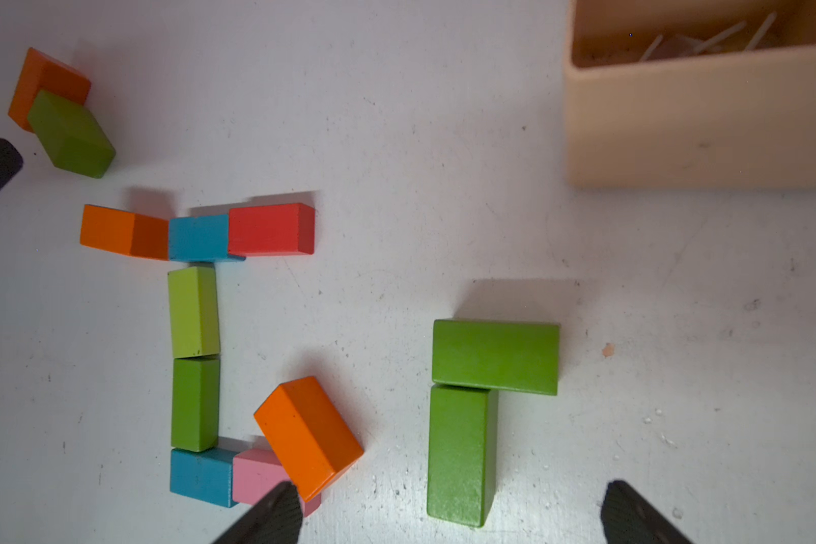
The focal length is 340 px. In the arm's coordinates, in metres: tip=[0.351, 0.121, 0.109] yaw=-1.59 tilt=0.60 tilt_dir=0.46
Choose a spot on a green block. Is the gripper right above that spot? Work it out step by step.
Green block: at (463, 408)
Spot straight below the gripper: (511, 415)
Gap right in the image ≈ -0.019 m
Gap up in the image ≈ 0.008 m
Image right, in the arm's axes = (cos(yaw), sin(yaw)) = (cos(-1.59), sin(-1.59)) = (-0.019, -1.000)
Image up, in the arm's axes = (-sin(yaw), cos(yaw)) = (1.000, -0.019)
Move = gap right × image right + gap up × image up = -0.019 × (-0.019, -1.000) + 0.008 × (1.000, -0.019) = (0.008, 0.019) m
Goal = tip + move = (0.351, 0.121) + (0.008, 0.019) = (0.359, 0.140) m
Distance to move = √(0.008² + 0.019²) = 0.021 m
Lined up (within 0.02 m)? 0.021 ≥ 0.02, so no
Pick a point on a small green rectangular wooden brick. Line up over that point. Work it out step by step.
Small green rectangular wooden brick: at (483, 355)
Spot straight below the gripper: (511, 415)
Gap right in the image ≈ -0.009 m
Gap up in the image ≈ 0.032 m
Image right, in the arm's axes = (cos(yaw), sin(yaw)) = (cos(-1.59), sin(-1.59)) = (-0.019, -1.000)
Image up, in the arm's axes = (-sin(yaw), cos(yaw)) = (1.000, -0.019)
Move = gap right × image right + gap up × image up = -0.009 × (-0.019, -1.000) + 0.032 × (1.000, -0.019) = (0.032, 0.008) m
Goal = tip + move = (0.351, 0.121) + (0.032, 0.008) = (0.383, 0.129) m
Distance to move = √(0.032² + 0.008²) = 0.033 m
Lined up before moving (within 0.02 m)? 0.033 ≥ 0.02, so no
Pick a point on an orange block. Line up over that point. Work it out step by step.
Orange block: at (310, 438)
Spot straight below the gripper: (511, 415)
Gap right in the image ≈ -0.110 m
Gap up in the image ≈ -0.015 m
Image right, in the arm's axes = (cos(yaw), sin(yaw)) = (cos(-1.59), sin(-1.59)) = (-0.019, -1.000)
Image up, in the arm's axes = (-sin(yaw), cos(yaw)) = (1.000, -0.019)
Move = gap right × image right + gap up × image up = -0.110 × (-0.019, -1.000) + (-0.015) × (1.000, -0.019) = (-0.013, 0.110) m
Goal = tip + move = (0.351, 0.121) + (-0.013, 0.110) = (0.338, 0.231) m
Distance to move = √((-0.013)² + 0.110²) = 0.111 m
Lined up before moving (within 0.02 m)? 0.111 ≥ 0.02, so no
